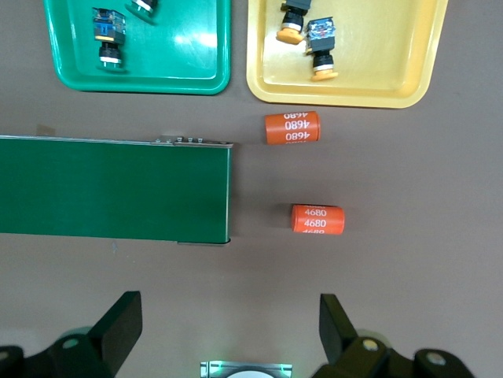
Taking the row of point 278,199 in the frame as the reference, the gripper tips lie below it.
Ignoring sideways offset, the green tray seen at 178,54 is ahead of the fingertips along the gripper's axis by 317 millimeters.
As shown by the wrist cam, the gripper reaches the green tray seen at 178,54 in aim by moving up.
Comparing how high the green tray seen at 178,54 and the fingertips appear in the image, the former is higher.
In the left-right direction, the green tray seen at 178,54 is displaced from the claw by 98 millimeters left.
